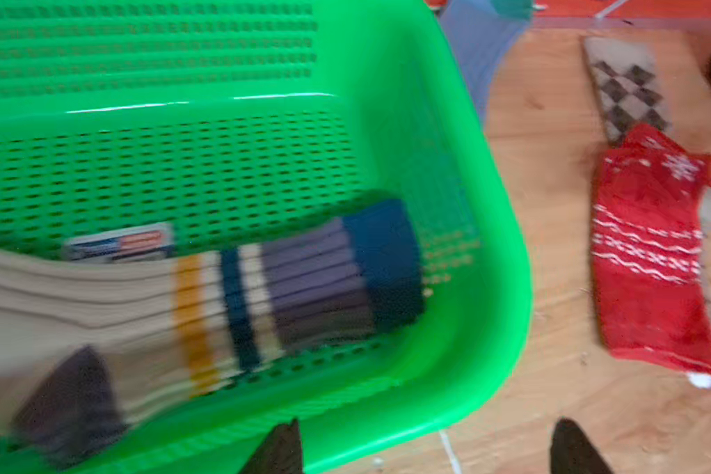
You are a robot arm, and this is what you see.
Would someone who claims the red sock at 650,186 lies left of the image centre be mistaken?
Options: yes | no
yes
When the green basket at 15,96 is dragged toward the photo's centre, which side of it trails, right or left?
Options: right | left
left
